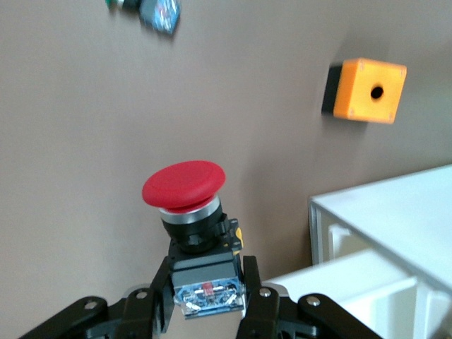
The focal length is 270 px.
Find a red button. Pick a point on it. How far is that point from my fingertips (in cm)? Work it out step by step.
Where the fingertips would meet: pixel (209, 270), depth ≈ 16.4 cm
Red button: pixel (182, 187), depth ≈ 13.2 cm
Forward = object depth - fingertip depth = 13.2 - 16.4 = -3.2 cm
Right of the fingertips ≈ -1.1 cm
Down from the fingertips ≈ -5.2 cm
Distance = √(forward² + right² + down²) = √((-3.2)² + (-1.1)² + (-5.2)²) = 6.2 cm
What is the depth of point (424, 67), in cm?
44.4
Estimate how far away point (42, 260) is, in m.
0.383
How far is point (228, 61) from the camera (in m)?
0.368
